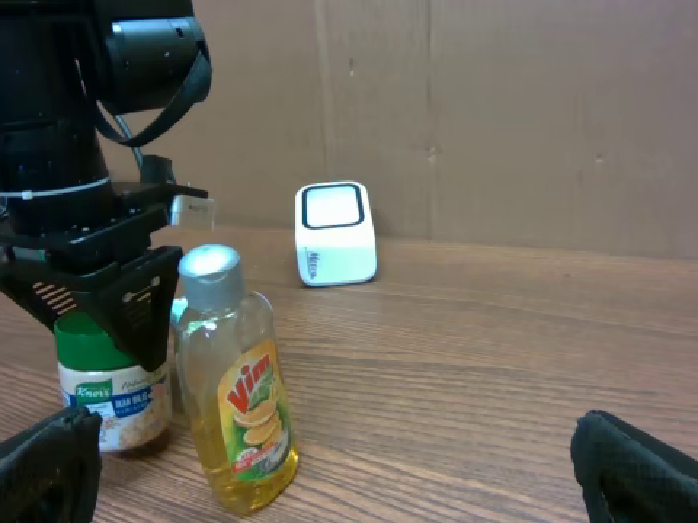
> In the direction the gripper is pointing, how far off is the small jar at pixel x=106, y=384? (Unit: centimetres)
About 15.9 centimetres.
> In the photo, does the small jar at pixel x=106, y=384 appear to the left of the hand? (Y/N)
Y.
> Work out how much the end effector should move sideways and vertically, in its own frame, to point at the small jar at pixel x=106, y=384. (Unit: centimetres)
Left 15.1 centimetres and down 11.9 centimetres.
